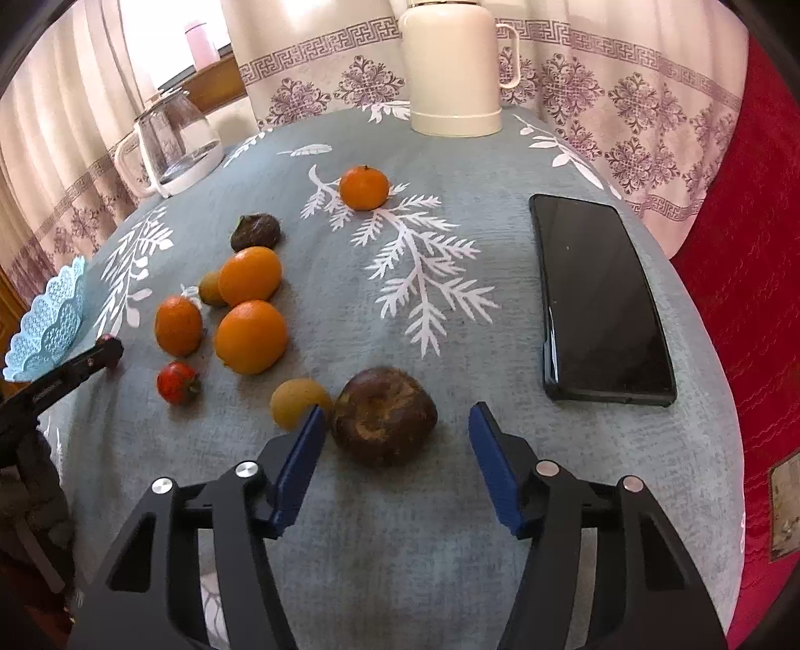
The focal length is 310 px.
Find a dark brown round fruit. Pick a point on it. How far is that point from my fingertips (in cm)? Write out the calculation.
Where the fingertips would meet: at (399, 414), depth ≈ 12.9 cm
Dark brown round fruit: at (384, 416), depth ≈ 11.3 cm
Ahead = object depth - fingertip depth = 11.3 - 12.9 = -1.6 cm
Right of the fingertips ≈ -0.6 cm
Down from the fingertips ≈ -0.4 cm
Total distance = sqrt(ahead^2 + right^2 + down^2) = sqrt((-1.6)^2 + (-0.6)^2 + (-0.4)^2) = 1.8 cm
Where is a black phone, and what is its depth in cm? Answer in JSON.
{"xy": [606, 350], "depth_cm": 12.6}
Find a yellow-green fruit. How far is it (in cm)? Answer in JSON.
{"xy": [290, 400], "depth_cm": 12.3}
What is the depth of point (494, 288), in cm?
16.7
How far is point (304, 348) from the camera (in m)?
0.16
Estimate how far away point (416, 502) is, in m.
0.11
